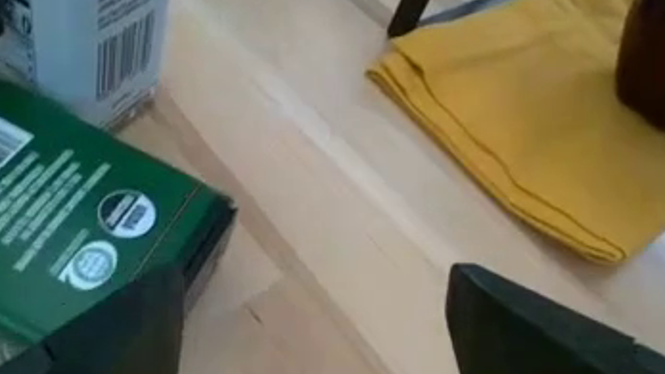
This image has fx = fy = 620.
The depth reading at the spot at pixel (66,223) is 5.3 inches.
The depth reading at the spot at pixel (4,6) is 5.7 inches.
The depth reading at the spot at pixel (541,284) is 8.3 inches.
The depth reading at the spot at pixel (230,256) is 7.1 inches.
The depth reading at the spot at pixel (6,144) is 5.5 inches.
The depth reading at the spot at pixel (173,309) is 3.5 inches.
